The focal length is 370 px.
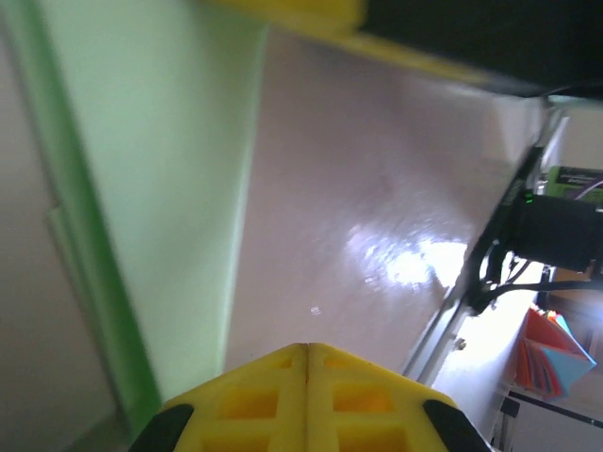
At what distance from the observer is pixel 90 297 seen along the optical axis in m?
0.07

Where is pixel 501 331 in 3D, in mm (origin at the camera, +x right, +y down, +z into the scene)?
(256, 136, 471)

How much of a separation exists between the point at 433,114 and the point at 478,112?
0.07 metres

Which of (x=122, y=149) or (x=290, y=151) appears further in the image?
(x=290, y=151)

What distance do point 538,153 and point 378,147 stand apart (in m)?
0.32

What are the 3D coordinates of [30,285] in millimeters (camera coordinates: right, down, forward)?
(-47, 10, 63)

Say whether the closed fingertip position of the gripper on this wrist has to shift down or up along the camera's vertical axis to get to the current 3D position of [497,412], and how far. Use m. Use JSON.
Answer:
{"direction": "down", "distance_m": 0.300}

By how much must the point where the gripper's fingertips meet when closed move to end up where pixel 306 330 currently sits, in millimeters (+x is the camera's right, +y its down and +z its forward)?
(0, 3, 39)

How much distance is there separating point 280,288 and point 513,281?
34.0 centimetres

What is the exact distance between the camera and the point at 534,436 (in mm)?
825

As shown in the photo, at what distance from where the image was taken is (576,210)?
1.002 ft

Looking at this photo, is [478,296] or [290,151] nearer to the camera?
[290,151]

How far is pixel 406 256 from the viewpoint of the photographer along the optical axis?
18.7 centimetres

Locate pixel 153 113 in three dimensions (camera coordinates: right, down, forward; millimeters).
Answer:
(-30, -22, 73)

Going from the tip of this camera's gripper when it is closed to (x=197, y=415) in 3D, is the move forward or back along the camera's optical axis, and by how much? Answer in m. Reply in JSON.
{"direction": "back", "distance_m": 0.033}

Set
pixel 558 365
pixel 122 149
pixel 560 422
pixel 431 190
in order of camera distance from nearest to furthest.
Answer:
pixel 122 149
pixel 431 190
pixel 558 365
pixel 560 422

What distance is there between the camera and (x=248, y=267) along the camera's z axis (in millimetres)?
103

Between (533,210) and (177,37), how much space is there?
13.28 inches

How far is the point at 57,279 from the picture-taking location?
0.07m

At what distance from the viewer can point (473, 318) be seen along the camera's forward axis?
325mm

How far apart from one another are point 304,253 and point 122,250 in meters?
0.06

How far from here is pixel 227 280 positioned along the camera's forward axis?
98 millimetres

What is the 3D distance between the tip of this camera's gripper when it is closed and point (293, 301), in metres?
0.03

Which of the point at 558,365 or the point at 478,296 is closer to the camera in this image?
the point at 478,296

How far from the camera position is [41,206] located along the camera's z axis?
0.06 m

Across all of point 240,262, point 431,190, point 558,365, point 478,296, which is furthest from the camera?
point 558,365

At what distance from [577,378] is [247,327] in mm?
724
